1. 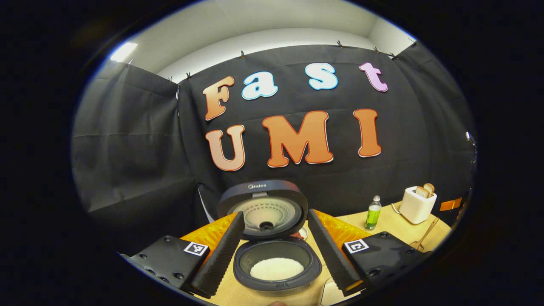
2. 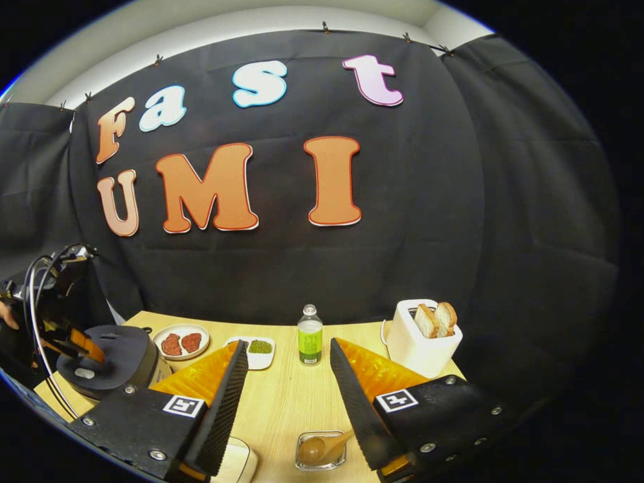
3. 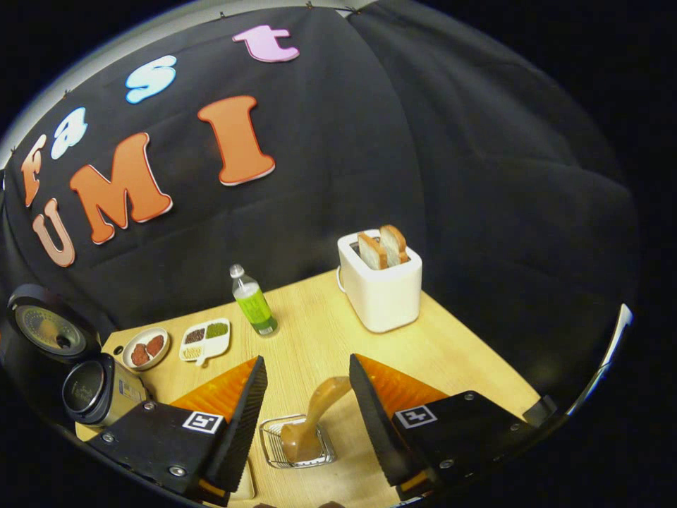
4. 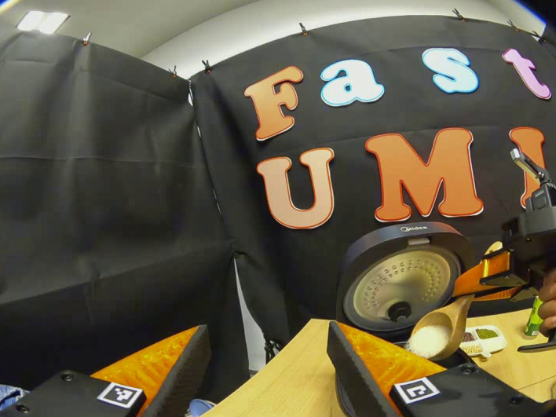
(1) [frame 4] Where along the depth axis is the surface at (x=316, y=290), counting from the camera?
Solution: 93.1 cm.
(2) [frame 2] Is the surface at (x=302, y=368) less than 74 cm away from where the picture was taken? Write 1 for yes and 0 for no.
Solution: 1
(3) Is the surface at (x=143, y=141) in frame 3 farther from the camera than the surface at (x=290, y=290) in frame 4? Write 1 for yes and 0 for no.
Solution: 0
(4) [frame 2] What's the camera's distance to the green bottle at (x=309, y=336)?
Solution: 48.4 cm.
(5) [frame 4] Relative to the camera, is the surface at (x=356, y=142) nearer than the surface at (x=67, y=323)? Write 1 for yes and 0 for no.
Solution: 0
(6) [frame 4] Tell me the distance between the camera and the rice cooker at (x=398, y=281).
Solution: 34.7 cm.
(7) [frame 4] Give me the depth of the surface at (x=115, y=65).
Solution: 66.2 cm.
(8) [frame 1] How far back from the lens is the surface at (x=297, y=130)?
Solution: 69.3 cm.
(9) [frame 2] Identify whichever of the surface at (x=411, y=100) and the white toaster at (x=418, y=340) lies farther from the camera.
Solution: The surface at (x=411, y=100).
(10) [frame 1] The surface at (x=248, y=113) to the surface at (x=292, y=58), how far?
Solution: 52.8 cm.
